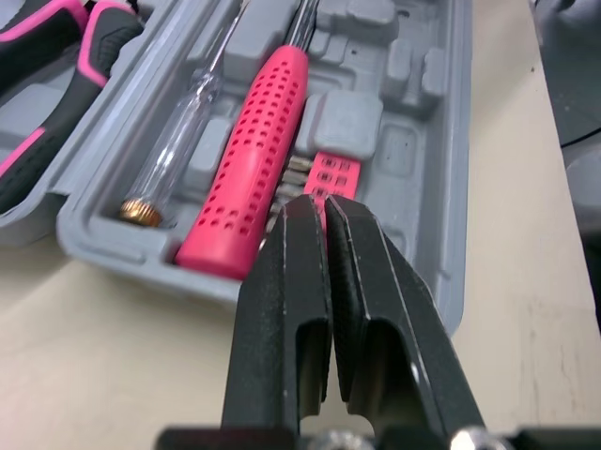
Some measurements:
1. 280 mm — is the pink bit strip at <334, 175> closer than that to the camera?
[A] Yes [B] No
A
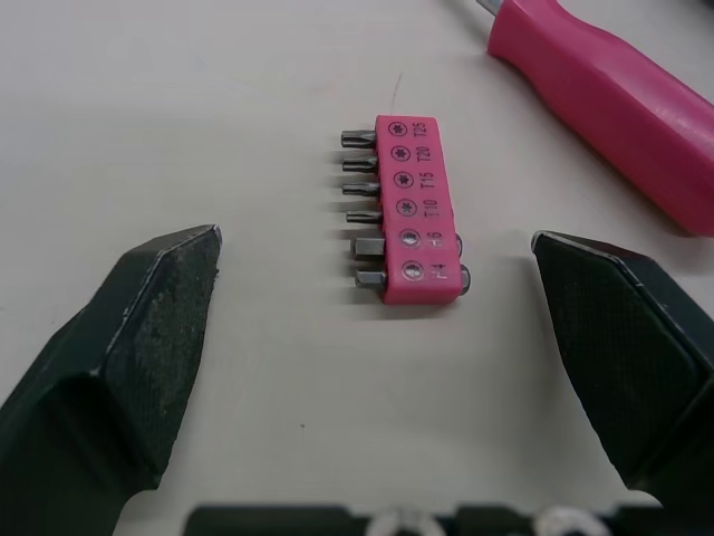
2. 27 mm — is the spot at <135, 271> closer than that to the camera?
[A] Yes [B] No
B
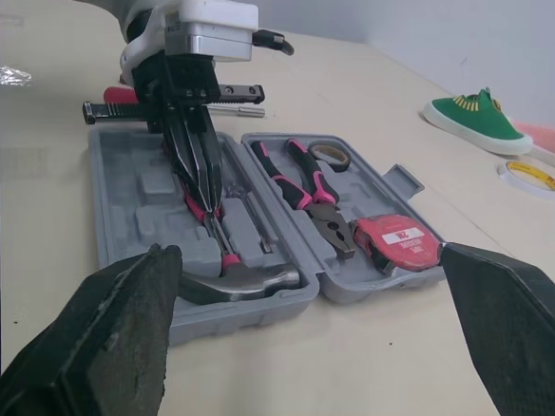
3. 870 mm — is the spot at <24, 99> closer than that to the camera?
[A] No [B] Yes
B
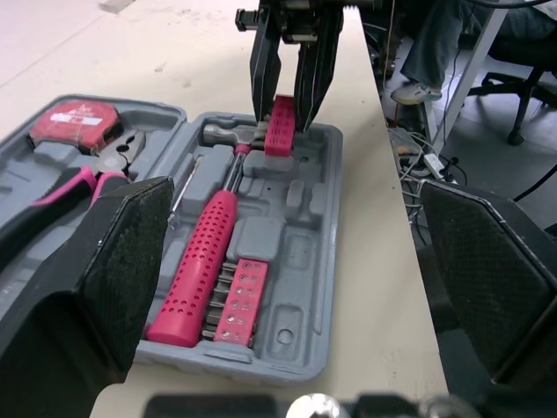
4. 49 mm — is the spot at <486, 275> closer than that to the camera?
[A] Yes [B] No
B
